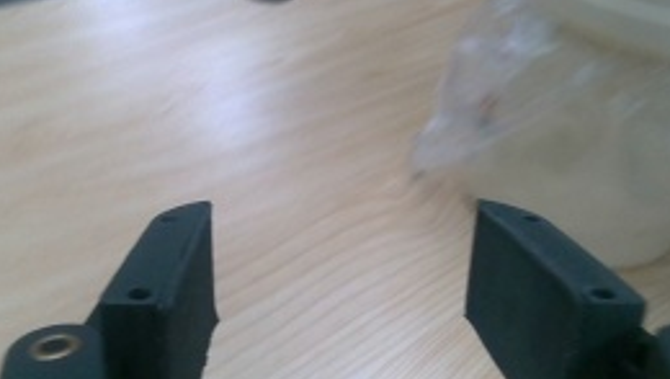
viewer distance to the surface at (277,326) = 26 centimetres
closer to camera (the container at (642,137) vs the surface at (364,166)) = the container at (642,137)
more distant: the surface at (457,27) or the surface at (140,225) = the surface at (457,27)
Euclidean distance the surface at (457,27) to the container at (642,137) = 28 centimetres
the surface at (508,248) z-depth = 9 centimetres
depth order the surface at (593,328) vs the surface at (514,189) - farther = the surface at (514,189)
d(the surface at (593,328), the surface at (277,326)) = 20 centimetres
